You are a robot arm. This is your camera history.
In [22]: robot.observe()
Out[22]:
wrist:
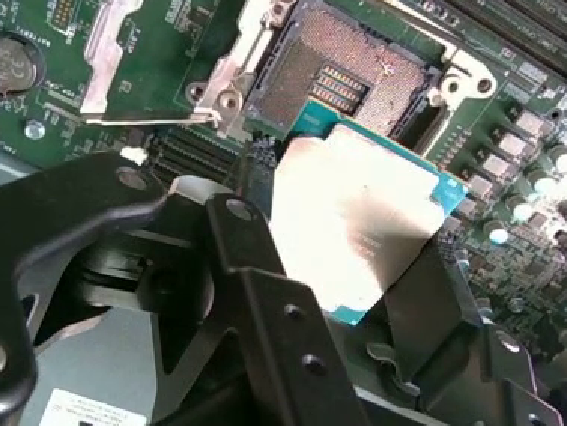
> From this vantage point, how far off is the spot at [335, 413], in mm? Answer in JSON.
{"result_mm": 71}
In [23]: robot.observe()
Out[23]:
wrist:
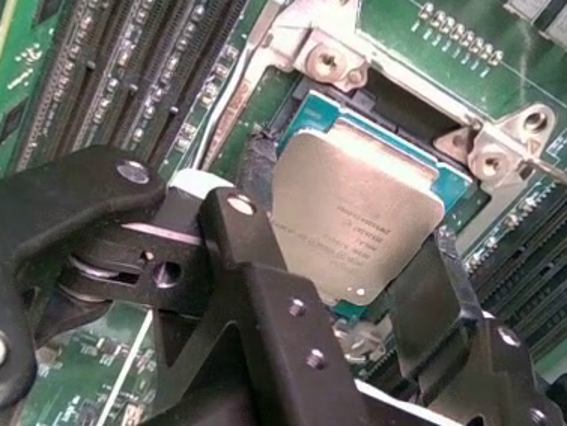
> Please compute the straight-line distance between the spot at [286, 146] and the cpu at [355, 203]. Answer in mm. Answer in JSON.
{"result_mm": 22}
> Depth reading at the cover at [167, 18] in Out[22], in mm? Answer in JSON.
{"result_mm": 221}
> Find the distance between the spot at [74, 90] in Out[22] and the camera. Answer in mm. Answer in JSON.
{"result_mm": 238}
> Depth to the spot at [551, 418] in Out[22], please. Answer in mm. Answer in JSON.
{"result_mm": 93}
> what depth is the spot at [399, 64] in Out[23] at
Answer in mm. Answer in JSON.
{"result_mm": 135}
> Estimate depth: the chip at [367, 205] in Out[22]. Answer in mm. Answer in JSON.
{"result_mm": 146}
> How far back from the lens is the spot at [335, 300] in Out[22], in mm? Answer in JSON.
{"result_mm": 162}
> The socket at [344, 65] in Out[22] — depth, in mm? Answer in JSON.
{"result_mm": 224}
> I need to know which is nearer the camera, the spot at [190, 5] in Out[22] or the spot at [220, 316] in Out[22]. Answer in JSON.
{"result": "spot at [220, 316] in Out[22]"}
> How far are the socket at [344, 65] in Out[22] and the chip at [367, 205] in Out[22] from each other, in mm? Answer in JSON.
{"result_mm": 94}
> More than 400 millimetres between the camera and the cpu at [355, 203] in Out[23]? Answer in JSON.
{"result": false}
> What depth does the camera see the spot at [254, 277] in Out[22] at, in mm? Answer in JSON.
{"result_mm": 90}
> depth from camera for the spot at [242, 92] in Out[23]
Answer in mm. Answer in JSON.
{"result_mm": 140}
